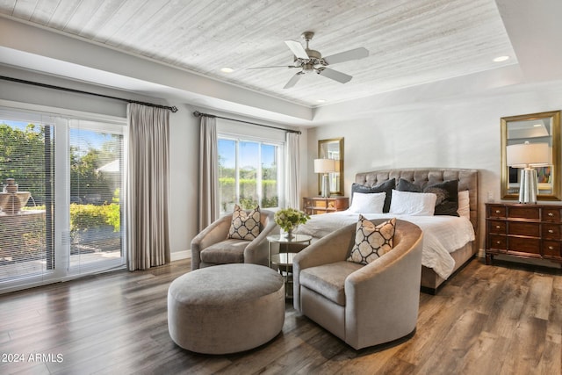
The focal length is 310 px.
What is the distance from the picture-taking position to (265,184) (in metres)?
6.68

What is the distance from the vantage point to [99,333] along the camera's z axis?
8.43 ft

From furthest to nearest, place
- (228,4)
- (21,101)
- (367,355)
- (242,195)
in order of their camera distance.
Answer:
1. (242,195)
2. (21,101)
3. (228,4)
4. (367,355)

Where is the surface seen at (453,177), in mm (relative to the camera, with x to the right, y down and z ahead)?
(2855, -160, 5055)

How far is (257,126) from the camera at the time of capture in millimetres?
6344

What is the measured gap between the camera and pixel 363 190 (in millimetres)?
5684

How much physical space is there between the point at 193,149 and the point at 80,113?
171 cm

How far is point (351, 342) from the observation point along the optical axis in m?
2.25

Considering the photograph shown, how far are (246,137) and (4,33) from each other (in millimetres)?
3816

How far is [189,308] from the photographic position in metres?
2.19

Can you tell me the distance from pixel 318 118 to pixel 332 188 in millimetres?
1596

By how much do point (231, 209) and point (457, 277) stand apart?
12.7ft

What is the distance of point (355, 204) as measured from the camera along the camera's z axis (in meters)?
5.36

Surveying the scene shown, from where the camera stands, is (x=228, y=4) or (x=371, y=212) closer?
(x=228, y=4)

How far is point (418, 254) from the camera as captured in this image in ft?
8.22

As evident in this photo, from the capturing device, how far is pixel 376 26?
10.2 feet

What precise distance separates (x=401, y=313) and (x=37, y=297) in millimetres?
3772

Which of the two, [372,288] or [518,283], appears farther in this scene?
[518,283]

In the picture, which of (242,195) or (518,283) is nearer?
(518,283)

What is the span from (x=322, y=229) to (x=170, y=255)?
250 centimetres

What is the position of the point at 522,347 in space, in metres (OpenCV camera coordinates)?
(1.82, 1.21, 2.31)

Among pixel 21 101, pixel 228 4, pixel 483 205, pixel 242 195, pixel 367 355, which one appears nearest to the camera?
pixel 367 355

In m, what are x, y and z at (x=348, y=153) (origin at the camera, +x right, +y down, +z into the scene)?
(1.46, -0.75, 6.66)
